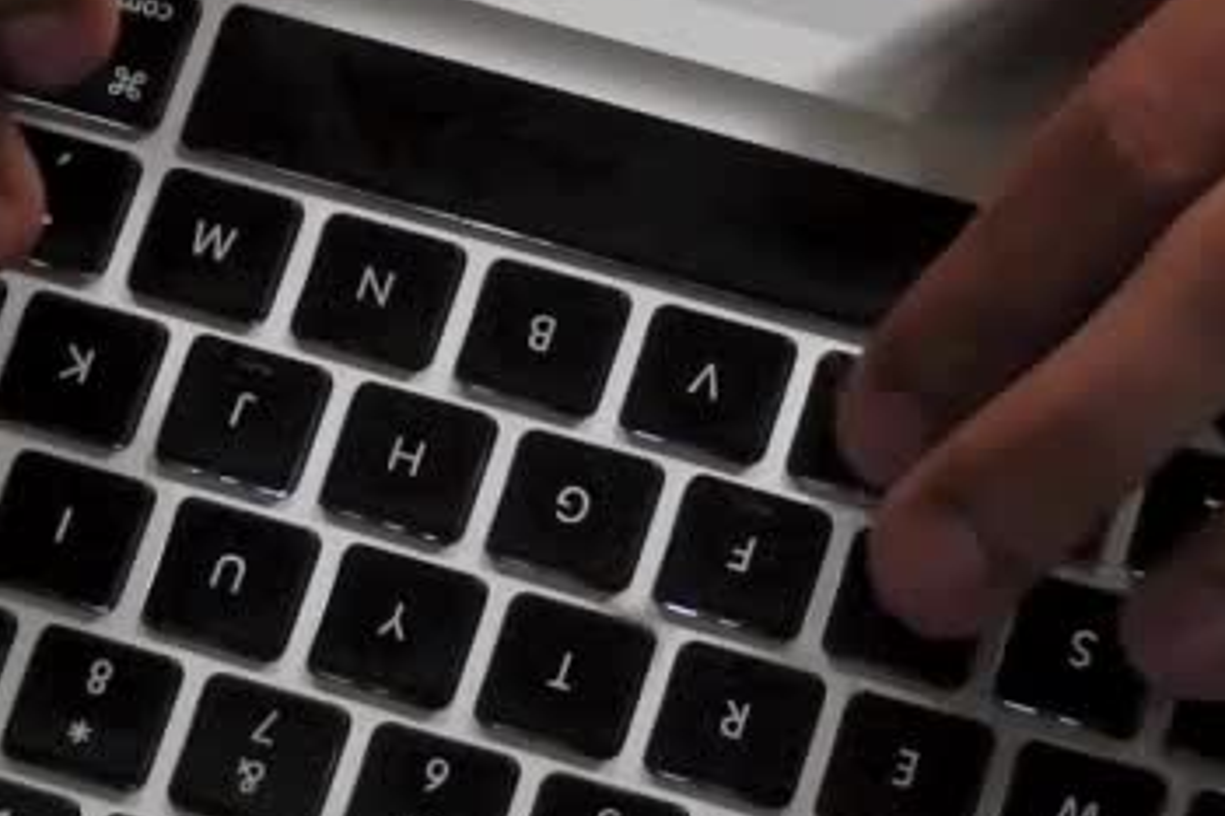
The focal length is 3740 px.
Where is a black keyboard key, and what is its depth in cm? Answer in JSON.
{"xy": [565, 169], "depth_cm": 42.2}
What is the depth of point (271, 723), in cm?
41.0
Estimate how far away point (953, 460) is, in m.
0.40
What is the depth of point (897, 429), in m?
0.41
